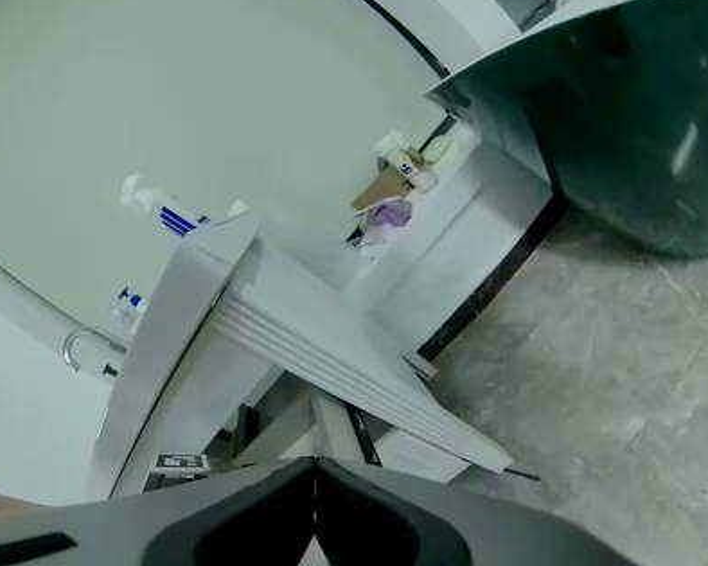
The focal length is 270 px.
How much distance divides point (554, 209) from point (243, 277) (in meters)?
1.064

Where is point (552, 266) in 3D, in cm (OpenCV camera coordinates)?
(65.2, -7.2, 81.5)

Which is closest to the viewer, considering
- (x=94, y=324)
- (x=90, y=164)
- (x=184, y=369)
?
(x=184, y=369)

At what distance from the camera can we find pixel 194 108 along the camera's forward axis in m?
0.685

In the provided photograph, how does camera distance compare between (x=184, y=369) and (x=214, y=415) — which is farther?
(x=214, y=415)

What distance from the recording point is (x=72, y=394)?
2.051 feet

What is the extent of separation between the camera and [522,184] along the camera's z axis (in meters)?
0.816

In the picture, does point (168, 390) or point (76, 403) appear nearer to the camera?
point (168, 390)

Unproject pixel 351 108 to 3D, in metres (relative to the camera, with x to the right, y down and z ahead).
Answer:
(0.002, -0.558, 0.819)

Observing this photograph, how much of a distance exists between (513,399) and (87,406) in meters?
1.433

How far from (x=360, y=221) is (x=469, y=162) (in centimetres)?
38.3

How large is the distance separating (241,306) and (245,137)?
28.54 inches

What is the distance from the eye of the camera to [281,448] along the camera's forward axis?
359 millimetres

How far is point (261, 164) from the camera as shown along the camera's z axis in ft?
2.602

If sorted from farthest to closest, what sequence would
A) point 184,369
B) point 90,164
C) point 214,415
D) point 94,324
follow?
1. point 94,324
2. point 90,164
3. point 214,415
4. point 184,369

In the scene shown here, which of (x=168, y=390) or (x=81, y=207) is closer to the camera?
(x=168, y=390)

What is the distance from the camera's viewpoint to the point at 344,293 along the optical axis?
0.817m

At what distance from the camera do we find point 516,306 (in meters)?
0.831

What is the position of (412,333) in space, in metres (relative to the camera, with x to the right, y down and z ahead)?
(0.196, 0.164, 0.889)

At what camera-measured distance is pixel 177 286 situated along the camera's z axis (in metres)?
0.194

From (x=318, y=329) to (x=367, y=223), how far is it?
2.057ft

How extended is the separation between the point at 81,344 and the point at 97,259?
32.1 centimetres

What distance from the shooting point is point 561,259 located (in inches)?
31.59
